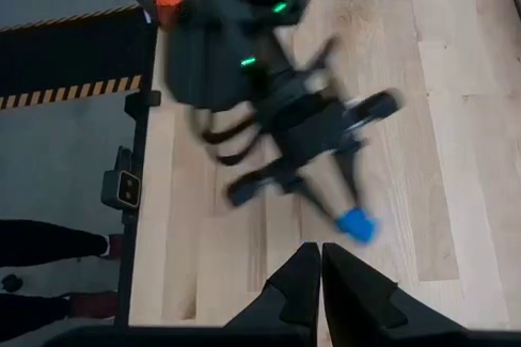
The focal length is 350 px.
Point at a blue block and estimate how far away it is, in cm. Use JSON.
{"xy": [354, 225], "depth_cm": 32.8}
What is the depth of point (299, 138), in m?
0.27
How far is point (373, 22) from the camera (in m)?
0.54
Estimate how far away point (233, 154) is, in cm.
49.9
